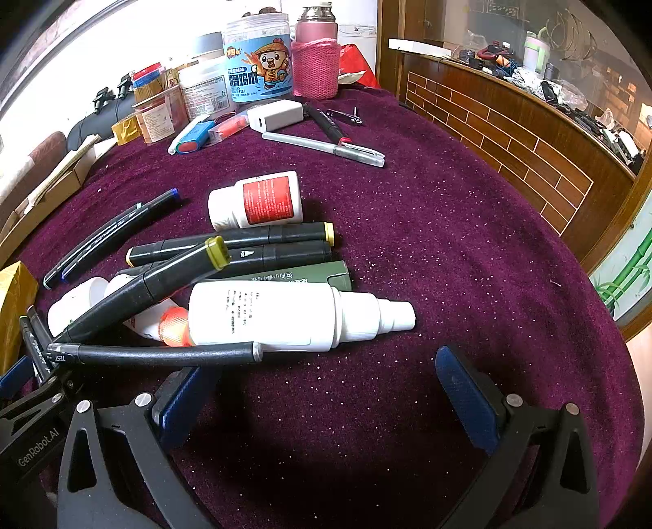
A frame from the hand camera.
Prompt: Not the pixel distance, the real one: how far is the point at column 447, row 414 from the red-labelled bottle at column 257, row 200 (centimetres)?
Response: Approximately 15.0cm.

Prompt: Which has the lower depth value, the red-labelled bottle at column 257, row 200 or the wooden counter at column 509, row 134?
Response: The red-labelled bottle.

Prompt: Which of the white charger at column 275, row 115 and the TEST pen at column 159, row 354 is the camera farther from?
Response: The white charger.

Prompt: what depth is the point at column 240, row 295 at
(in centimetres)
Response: Approximately 9.6cm.

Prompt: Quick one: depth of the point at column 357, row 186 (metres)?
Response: Approximately 0.189m.

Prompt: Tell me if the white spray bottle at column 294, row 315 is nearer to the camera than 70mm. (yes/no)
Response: No.

